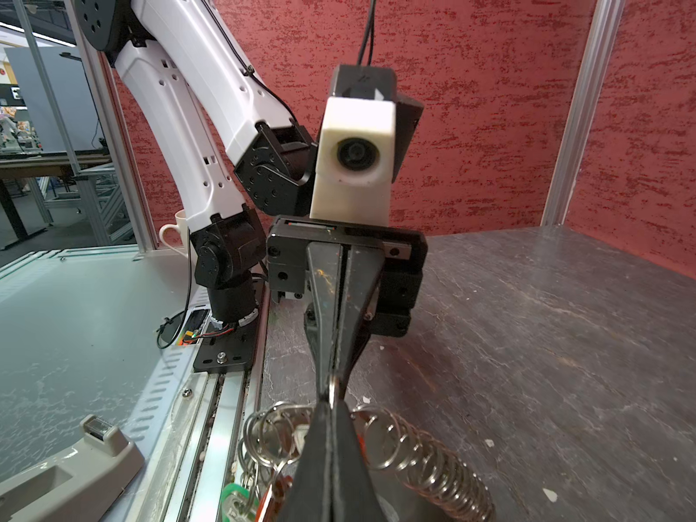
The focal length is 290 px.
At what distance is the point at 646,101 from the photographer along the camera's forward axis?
602 mm

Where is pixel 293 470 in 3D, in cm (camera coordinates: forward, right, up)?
(9.9, -1.9, -6.6)

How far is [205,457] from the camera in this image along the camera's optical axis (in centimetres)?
26.0

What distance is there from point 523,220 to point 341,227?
31.30 inches

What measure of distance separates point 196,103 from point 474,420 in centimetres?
44.2

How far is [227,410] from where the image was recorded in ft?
0.986

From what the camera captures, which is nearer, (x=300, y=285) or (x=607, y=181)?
(x=300, y=285)

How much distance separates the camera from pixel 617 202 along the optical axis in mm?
672

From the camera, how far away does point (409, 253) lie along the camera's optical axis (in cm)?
19.1

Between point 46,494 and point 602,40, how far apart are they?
1.051m

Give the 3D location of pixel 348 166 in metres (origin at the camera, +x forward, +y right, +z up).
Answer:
(0.137, 0.000, 0.042)

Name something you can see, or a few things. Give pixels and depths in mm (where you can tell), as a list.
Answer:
- green tag (232, 494)
- keyring (419, 457)
- grey tape dispenser (49, 478): 208 mm

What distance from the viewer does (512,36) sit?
634mm

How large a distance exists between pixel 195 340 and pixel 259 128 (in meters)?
0.277

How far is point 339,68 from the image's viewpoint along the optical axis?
0.441 feet

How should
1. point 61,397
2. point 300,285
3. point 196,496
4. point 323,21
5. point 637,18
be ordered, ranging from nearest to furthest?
1. point 300,285
2. point 196,496
3. point 61,397
4. point 323,21
5. point 637,18

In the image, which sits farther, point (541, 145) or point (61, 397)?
point (541, 145)

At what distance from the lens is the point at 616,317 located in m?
0.443
